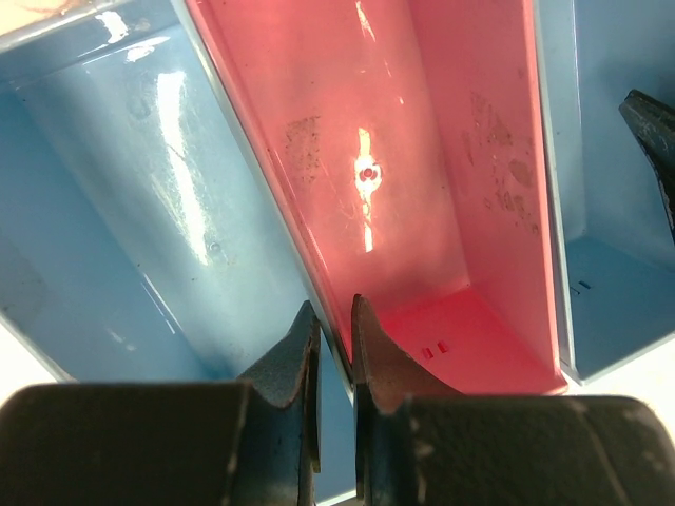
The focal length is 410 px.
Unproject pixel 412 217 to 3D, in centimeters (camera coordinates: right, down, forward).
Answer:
(3.1, -1.7, 18.6)

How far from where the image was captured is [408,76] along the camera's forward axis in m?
0.163

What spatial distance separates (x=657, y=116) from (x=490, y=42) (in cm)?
7.6

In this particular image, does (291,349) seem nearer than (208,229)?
Yes

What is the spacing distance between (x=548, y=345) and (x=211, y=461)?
14.6cm

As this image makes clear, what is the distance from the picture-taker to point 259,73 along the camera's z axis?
15.2 cm

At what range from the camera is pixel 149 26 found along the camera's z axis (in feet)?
0.479

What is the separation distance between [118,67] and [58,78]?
2.2 cm

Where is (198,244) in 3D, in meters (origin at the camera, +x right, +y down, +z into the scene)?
(-0.065, -0.005, 0.184)

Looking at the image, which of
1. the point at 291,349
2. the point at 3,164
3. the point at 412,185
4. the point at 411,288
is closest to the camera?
the point at 291,349

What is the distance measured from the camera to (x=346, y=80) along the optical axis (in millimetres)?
160

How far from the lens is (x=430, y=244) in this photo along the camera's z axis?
0.193 meters

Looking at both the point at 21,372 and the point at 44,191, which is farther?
the point at 21,372

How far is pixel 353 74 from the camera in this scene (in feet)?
0.523

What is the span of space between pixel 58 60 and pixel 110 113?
0.88 inches

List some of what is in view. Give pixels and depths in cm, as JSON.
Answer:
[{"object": "light blue bin", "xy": [127, 211], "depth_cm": 17.3}]

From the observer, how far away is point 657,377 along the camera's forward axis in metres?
0.304

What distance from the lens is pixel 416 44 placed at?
0.523ft
